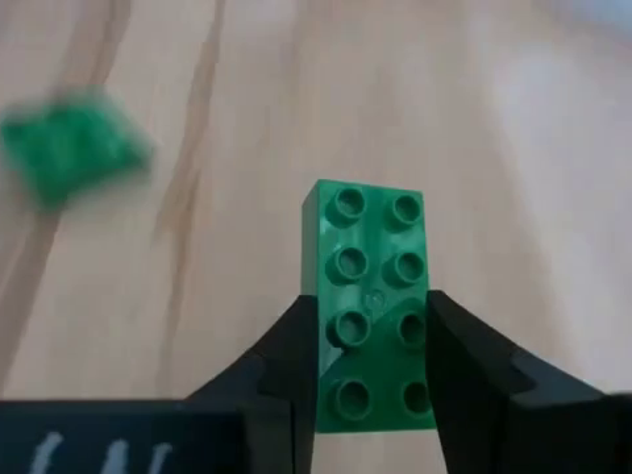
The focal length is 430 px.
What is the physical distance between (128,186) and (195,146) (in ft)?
0.114

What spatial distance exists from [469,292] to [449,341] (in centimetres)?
12.5

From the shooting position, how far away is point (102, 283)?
0.482 ft

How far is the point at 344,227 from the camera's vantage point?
104 mm

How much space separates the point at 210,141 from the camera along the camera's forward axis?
192mm

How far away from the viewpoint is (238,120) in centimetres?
20.3

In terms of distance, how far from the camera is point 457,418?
0.071 meters

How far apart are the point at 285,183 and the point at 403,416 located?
124mm

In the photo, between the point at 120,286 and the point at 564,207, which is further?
the point at 564,207

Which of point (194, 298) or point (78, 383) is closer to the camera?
point (78, 383)

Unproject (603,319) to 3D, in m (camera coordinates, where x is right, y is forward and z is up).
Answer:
(0.148, 0.215, -0.042)

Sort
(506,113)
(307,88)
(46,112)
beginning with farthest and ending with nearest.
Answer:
(506,113), (307,88), (46,112)

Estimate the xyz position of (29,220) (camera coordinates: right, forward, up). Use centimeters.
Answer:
(-10.0, 15.0, 0.6)

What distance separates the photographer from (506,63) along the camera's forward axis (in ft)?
1.029

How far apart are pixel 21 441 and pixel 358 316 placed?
6.8 cm

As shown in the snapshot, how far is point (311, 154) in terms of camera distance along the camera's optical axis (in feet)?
0.680

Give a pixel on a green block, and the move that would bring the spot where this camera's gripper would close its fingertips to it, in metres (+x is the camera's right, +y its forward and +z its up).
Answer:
[373, 302], offset (0.001, -0.010, 0.004)

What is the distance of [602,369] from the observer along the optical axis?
0.199 metres
